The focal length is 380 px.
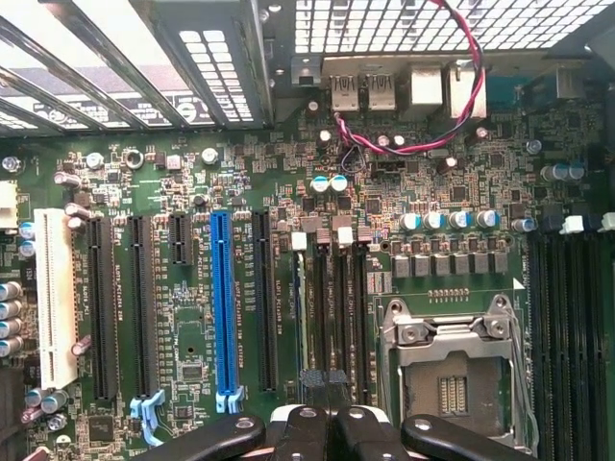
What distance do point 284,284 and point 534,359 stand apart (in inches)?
5.45

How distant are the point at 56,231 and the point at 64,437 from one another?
10.6cm

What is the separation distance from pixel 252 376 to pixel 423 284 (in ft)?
0.332

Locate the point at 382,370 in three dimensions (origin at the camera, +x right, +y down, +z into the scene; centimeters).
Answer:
(3.9, 7.0, 19.5)

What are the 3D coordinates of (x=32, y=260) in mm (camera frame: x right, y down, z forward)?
(-139, 13, 189)

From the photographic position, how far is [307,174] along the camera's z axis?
197mm

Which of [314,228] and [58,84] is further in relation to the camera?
[314,228]

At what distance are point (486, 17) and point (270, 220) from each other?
12.2 cm

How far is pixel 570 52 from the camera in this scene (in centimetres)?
16.5

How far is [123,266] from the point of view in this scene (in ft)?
0.633

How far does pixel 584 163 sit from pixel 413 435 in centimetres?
19.1

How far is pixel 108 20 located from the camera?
3.81 inches

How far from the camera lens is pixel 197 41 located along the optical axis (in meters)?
0.106

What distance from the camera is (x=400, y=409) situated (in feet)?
0.640

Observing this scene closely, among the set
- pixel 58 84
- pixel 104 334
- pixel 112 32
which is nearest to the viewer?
pixel 112 32

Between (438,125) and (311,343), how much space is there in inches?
4.99

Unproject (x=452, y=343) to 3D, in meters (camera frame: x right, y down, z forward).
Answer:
(0.074, 0.055, 0.191)

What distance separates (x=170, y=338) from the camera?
194 millimetres

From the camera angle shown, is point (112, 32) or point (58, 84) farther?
point (58, 84)

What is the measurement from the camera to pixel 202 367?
194 mm

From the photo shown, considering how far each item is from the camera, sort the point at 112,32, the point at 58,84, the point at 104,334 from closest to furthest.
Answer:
the point at 112,32, the point at 58,84, the point at 104,334

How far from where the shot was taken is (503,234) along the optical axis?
0.657ft
